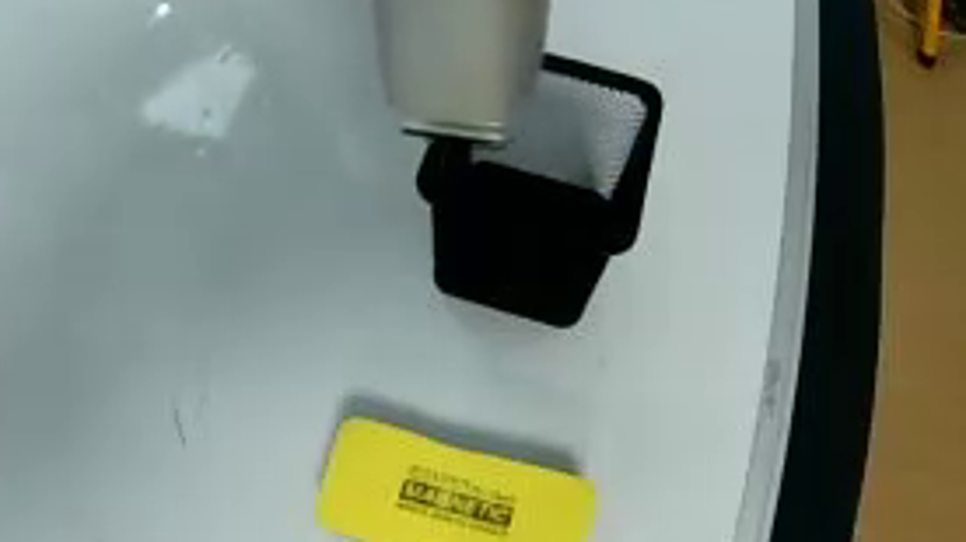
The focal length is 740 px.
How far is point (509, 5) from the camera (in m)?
0.180
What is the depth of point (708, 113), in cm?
38.9
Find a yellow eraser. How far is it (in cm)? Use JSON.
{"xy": [481, 512], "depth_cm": 28.5}
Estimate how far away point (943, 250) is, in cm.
126.9
